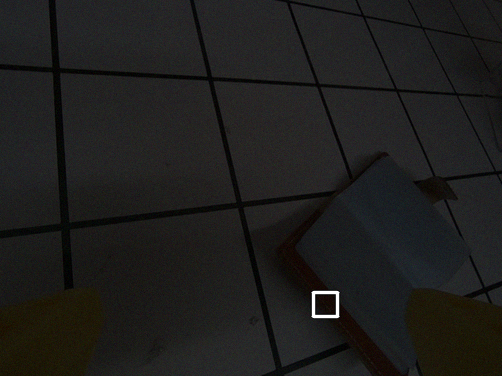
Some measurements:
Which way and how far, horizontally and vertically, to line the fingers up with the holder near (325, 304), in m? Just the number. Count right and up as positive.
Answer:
(+0.041, -0.061)
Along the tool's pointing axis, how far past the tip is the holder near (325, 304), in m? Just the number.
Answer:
0.057
